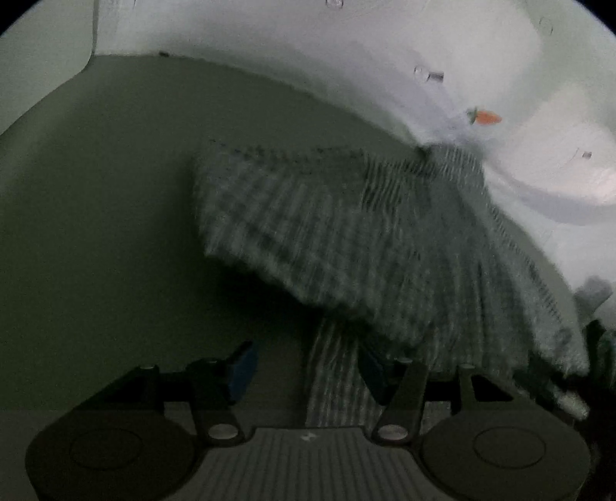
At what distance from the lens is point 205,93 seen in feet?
1.081

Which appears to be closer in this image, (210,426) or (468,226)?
(210,426)

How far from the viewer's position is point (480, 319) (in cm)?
30.1

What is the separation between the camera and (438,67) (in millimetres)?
342

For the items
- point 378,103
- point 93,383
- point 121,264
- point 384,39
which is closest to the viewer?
point 93,383

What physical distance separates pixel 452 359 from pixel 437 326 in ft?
0.129

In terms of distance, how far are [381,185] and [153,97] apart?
1.096 ft

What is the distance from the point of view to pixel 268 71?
16.01 inches

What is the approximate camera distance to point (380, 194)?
35.3 cm

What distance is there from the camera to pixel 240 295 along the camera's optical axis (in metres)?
0.222

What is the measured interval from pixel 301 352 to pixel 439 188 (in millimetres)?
350

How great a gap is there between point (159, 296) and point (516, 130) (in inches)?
24.02

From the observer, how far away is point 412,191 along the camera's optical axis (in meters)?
0.387

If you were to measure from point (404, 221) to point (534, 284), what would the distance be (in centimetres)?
30.0

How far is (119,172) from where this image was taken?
0.736 ft

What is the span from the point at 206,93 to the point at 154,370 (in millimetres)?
392

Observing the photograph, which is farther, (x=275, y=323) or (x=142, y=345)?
(x=275, y=323)

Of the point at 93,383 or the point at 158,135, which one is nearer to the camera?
the point at 93,383

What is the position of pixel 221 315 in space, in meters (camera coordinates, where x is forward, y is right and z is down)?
(0.208, -0.062, 0.024)

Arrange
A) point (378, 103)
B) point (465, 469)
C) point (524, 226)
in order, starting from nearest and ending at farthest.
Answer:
point (465, 469) → point (378, 103) → point (524, 226)

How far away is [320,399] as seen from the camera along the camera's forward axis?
0.206 m

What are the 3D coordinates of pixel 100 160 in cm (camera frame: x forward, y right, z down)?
(22.1, -20.8, -12.3)

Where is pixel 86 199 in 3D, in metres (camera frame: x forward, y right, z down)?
(0.199, -0.198, -0.075)
